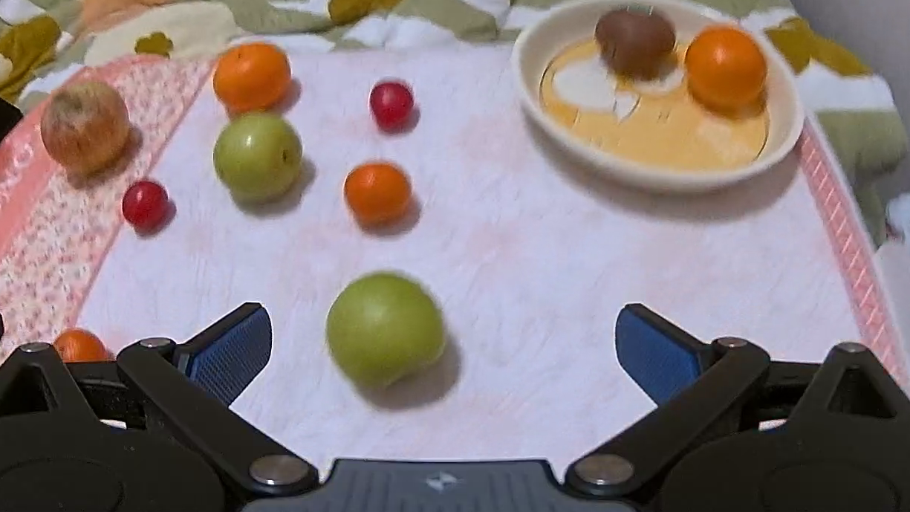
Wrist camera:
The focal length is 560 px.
Suppose a person claims the green apple located at (385, 328) is closer to the lens than the reddish apple located at (85, 126). Is that person right or wrong?
=> right
If image x increased to the left instead, would the x of the reddish apple located at (85, 126) minus the x of the green apple located at (385, 328) be positive or negative?
=> positive
If the camera were pointing due north, would the orange located at (726, 68) be west or east of the green apple located at (385, 328)?
=> east
Pulled directly away from the camera, would the green apple located at (385, 328) lead the way ahead of the orange located at (726, 68)?
=> no
Suppose the orange located at (726, 68) gets flicked horizontally so it leaves the picture as soon as possible. Does it go right or left?
=> right
Does the brown fruit located at (634, 41) come after or before the image centre in a right-to-left scan?
=> before
